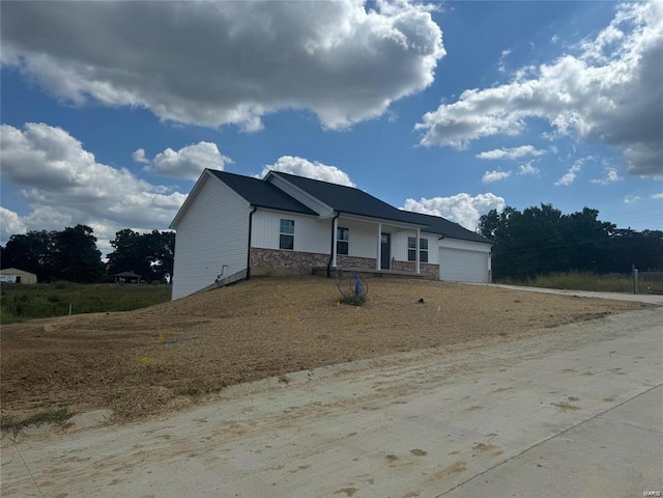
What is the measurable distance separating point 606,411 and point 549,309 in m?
9.07

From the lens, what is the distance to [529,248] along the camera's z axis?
52875 mm

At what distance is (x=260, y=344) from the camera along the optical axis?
8531mm

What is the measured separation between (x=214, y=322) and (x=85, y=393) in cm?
559

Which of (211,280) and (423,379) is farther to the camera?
(211,280)

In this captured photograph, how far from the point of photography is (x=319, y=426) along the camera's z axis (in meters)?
4.71

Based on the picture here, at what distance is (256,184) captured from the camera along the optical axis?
76.3 ft

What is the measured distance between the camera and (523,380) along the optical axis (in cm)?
628

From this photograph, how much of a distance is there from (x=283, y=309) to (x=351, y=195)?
13.5 meters

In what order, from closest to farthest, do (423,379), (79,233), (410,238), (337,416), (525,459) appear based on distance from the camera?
1. (525,459)
2. (337,416)
3. (423,379)
4. (410,238)
5. (79,233)

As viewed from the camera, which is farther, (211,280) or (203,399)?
(211,280)

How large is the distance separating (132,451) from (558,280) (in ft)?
88.5

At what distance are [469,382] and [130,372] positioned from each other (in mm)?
4643

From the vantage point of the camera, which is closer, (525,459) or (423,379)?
(525,459)

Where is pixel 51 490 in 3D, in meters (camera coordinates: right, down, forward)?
(-2.04, 1.76, 3.56)

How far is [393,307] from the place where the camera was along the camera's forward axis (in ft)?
41.9

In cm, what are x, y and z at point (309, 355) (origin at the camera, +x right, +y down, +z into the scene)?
(-36, 170, 780)

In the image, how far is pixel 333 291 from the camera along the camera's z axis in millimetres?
15500

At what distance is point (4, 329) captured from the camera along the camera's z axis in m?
13.5

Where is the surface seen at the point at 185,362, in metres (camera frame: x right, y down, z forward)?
(-2.18, 1.70, 7.32)

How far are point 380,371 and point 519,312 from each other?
7.07 metres

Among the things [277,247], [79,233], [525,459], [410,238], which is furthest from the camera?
[79,233]

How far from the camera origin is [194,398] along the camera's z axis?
5.78 metres
